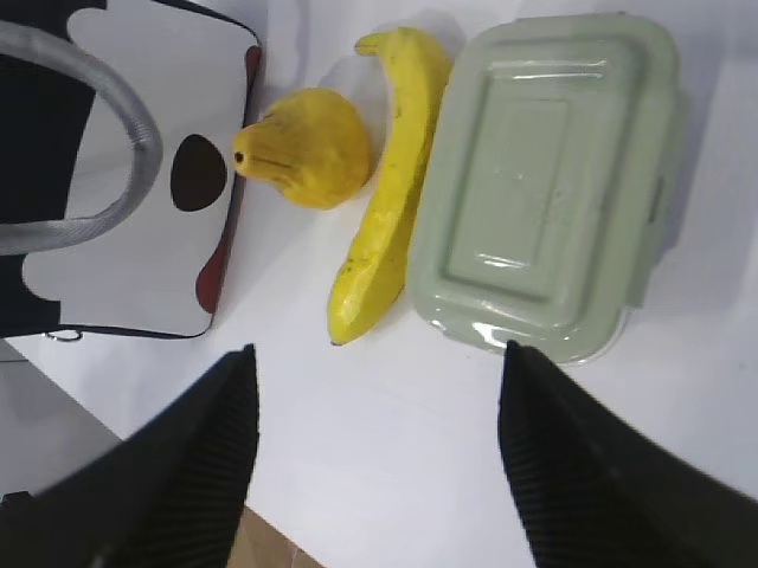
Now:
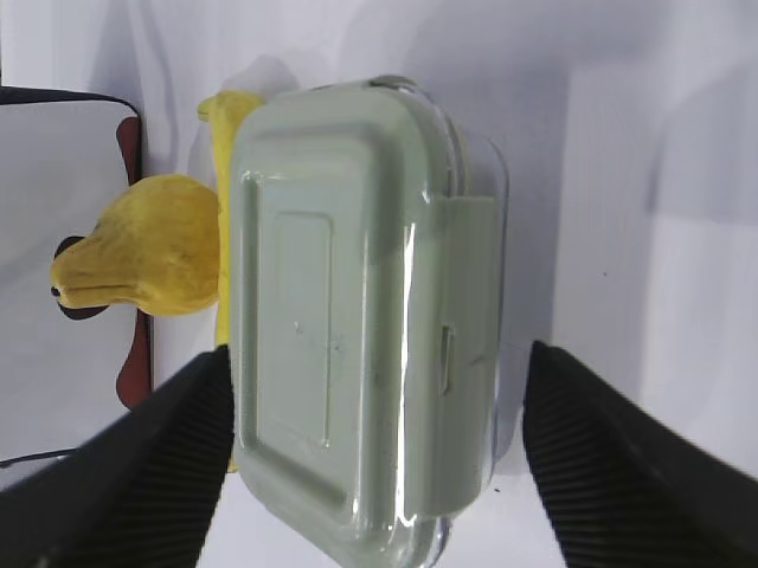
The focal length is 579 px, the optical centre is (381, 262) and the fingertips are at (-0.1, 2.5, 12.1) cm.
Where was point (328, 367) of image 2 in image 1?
[546, 208]
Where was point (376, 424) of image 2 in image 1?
[593, 240]
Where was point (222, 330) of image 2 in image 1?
[380, 212]
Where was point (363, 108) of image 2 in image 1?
[620, 25]
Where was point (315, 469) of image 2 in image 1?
[516, 283]
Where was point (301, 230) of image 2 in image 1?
[538, 110]
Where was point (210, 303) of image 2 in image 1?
[341, 201]
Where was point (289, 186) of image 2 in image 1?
[532, 78]
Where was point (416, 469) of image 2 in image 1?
[624, 269]
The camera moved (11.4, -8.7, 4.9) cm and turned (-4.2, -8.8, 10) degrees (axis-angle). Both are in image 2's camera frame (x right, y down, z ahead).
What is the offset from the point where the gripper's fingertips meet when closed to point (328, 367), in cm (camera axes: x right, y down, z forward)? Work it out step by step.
Match in image 1: (546, 208)
Lens distortion: small
Corrected for the turn = (546, 208) rotated by (4.2, 8.8, -10) degrees = (633, 123)
Shift in x = 633 - 328 = 305 px
Pixels from centre = 633 - 381 = 252 px
Depth = (focal length * move right - pixels from centre * move ahead) / shift = (579 * 11.4 - 252 * 4.9) / 305 = (6600.6 - 1234.8) / 305 = 5365.8 / 305 = 17.6 cm
Right of the camera = (x - centre x) * depth / focal length = (328 - 381) * 17.6 / 579 = -1.6 cm
Down from the camera = (y - centre y) * depth / focal length = (367 - 262) * 17.6 / 579 = 3.2 cm
From the fingertips = (right, down, depth) - fingertips = (-1.6, 3.2, 17.6) - (-0.1, 2.5, 12.1) = (-1.5, 0.7, 5.5) cm
Between the fingers? no
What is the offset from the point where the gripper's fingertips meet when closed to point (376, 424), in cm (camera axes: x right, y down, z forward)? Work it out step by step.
Match in image 1: (593, 240)
Lens distortion: small
Corrected for the turn = (593, 240) rotated by (4.2, 8.8, -10) degrees = (691, 147)
Shift in x = 691 - 376 = 315 px
Pixels from centre = 691 - 381 = 310 px
Depth = (focal length * move right - pixels from centre * move ahead) / shift = (579 * 11.4 - 310 * 4.9) / 315 = (6600.6 - 1519) / 315 = 5081.6 / 315 = 16.1 cm
Right of the camera = (x - centre x) * depth / focal length = (376 - 381) * 16.1 / 579 = -0.1 cm
Down from the camera = (y - centre y) * depth / focal length = (424 - 262) * 16.1 / 579 = 4.5 cm
From the fingertips = (right, down, depth) - fingertips = (-0.1, 4.5, 16.1) - (-0.1, 2.5, 12.1) = (0.0, 2.0, 4.0) cm
Between the fingers? no
